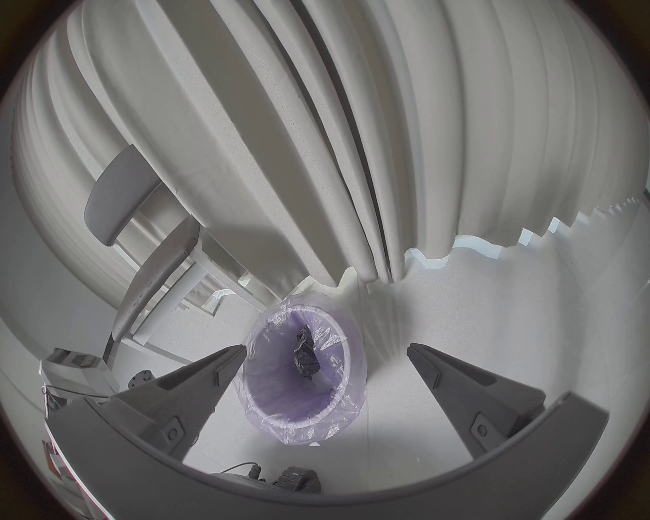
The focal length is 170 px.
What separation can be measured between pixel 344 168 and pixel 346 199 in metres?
0.07

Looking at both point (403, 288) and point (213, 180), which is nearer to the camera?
point (213, 180)

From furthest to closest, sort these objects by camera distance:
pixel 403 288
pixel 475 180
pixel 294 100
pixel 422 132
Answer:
1. pixel 403 288
2. pixel 475 180
3. pixel 422 132
4. pixel 294 100

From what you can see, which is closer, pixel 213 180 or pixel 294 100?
pixel 294 100

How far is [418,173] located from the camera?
35.6 cm

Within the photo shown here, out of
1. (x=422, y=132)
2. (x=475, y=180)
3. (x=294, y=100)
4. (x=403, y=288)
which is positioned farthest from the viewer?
(x=403, y=288)

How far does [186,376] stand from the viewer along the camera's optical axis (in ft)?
0.15

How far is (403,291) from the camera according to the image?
20.97 inches

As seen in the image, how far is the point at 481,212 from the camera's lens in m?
0.41

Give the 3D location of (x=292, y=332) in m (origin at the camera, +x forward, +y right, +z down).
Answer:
(0.380, -0.074, 0.166)

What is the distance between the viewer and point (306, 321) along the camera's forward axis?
1.166 ft

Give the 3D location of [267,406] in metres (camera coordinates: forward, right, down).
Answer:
(0.251, -0.104, 0.264)

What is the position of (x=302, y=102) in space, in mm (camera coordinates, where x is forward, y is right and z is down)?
(218, -35, -248)

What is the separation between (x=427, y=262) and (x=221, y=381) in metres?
0.64

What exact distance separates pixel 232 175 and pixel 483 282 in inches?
31.01

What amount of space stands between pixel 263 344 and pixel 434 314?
465 mm

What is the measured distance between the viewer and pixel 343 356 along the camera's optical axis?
264mm

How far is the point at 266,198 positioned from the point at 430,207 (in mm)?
411

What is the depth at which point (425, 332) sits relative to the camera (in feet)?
1.40

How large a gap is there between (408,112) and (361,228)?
278 mm

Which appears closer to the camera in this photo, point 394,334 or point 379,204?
point 379,204

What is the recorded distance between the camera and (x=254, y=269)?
1.791 ft

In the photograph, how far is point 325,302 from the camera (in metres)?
0.37
